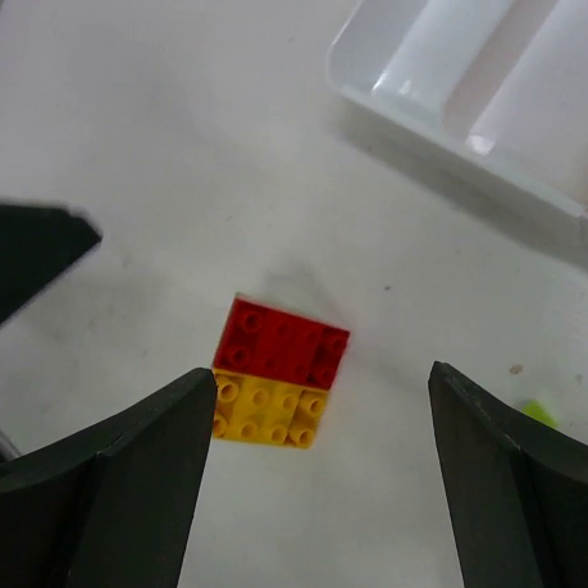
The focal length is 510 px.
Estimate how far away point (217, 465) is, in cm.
28.0
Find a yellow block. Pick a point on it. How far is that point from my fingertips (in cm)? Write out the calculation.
Where the fingertips would meet: pixel (321, 376), depth: about 14.9 cm
Yellow block: pixel (261, 410), depth: about 23.3 cm
Ahead = object depth - fingertip depth = 23.3 - 14.9 = 8.4 cm
Right of the fingertips: about -3.0 cm
Down from the fingertips: about 2.7 cm
Distance = sqrt(ahead^2 + right^2 + down^2) = sqrt(8.4^2 + (-3.0)^2 + 2.7^2) = 9.3 cm
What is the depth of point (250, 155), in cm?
29.6
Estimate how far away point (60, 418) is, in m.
0.343
